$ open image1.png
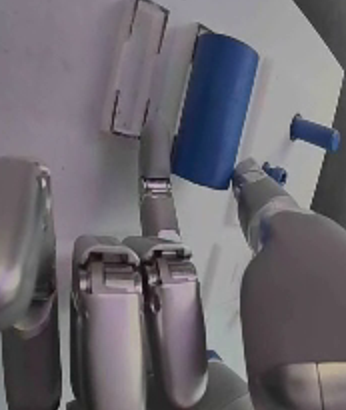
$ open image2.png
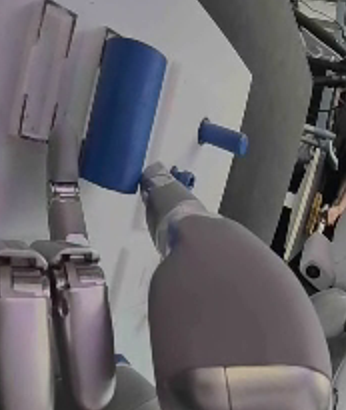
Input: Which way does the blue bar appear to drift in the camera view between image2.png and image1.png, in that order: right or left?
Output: Right
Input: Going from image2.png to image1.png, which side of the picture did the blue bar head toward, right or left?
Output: Right
